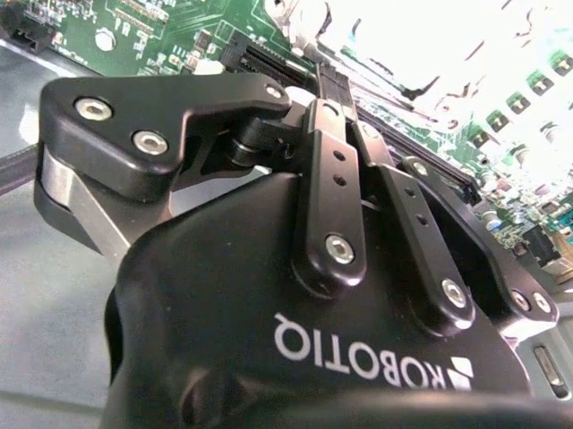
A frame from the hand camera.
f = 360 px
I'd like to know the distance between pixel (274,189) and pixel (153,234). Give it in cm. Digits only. 3.0
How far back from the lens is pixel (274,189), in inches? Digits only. 3.2
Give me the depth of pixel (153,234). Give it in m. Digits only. 0.061
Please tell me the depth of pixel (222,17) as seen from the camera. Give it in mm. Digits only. 134
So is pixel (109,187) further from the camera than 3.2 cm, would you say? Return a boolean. True
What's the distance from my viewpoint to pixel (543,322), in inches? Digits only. 3.2
